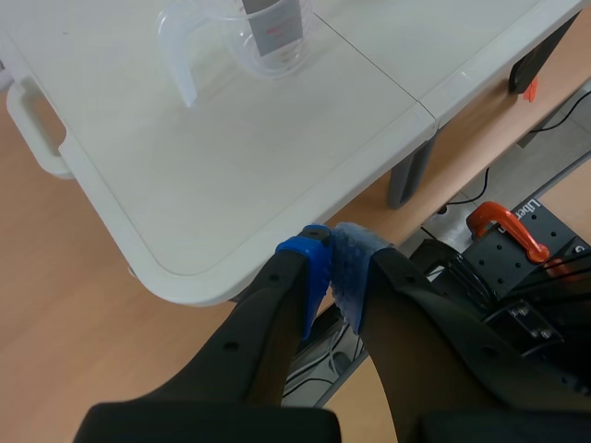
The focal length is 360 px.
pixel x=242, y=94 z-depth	337 millimeters
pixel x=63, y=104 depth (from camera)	368 millimeters
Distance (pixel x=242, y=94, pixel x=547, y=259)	399 millimeters
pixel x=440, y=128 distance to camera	320 millimeters
